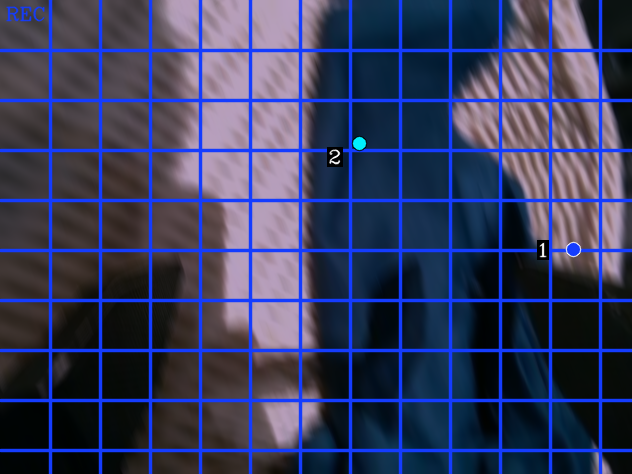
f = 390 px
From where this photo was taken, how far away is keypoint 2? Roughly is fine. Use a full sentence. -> Keypoint 2 has a depth from the camera of 0.14 m.
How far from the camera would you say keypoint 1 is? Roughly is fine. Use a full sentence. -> The camera is separated from keypoint 1 by 0.18 m.
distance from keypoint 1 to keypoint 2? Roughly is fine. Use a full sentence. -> From keypoint 1 to keypoint 2 it is 0.12 m.
